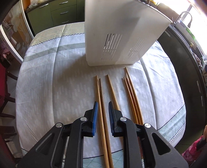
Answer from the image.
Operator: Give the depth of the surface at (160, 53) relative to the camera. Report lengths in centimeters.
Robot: 26.5
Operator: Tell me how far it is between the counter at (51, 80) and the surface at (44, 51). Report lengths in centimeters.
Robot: 11.7
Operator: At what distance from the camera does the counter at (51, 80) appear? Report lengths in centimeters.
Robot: 15.9
